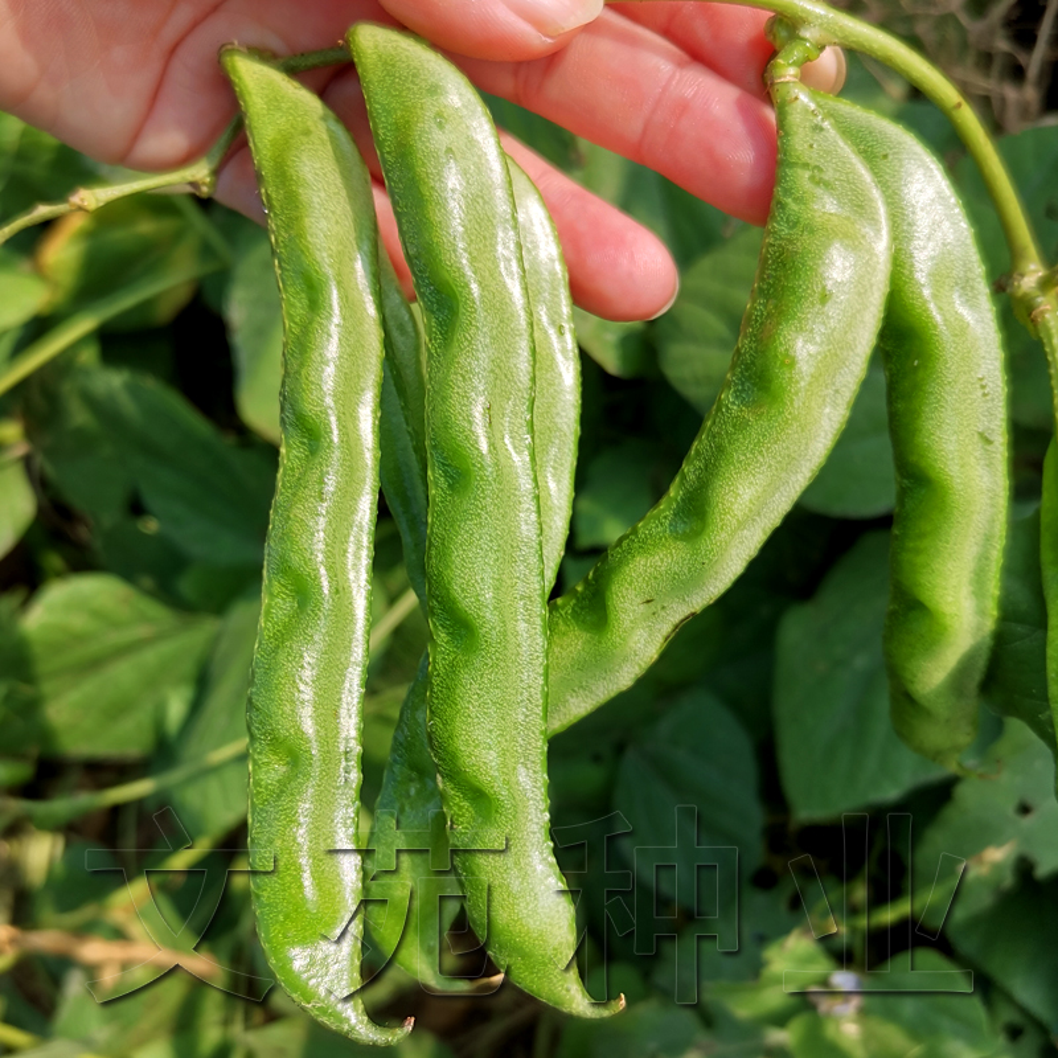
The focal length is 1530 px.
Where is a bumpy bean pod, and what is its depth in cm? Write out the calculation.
Pixel: (319, 550)
Edges: (295, 82), (319, 1018)
Size in pixels = √((319 - 295)² + (1018 - 82)²) = 936 px
Actual size ≈ 13.7 cm
Distance = focal length × actual size / size in pixels = 1530 × 13.7 / 936 = 22.4 cm
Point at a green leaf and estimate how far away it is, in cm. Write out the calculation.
Pixel: (840, 694)
Edges: (840, 813), (861, 538)
Size in pixels = √((861 - 840)² + (813 - 538)²) = 276 px
Actual size ≈ 5.2 cm
Distance = focal length × actual size / size in pixels = 1530 × 5.2 / 276 = 28.8 cm
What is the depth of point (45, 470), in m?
0.350
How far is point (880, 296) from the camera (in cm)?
22.4
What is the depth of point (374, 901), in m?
0.226
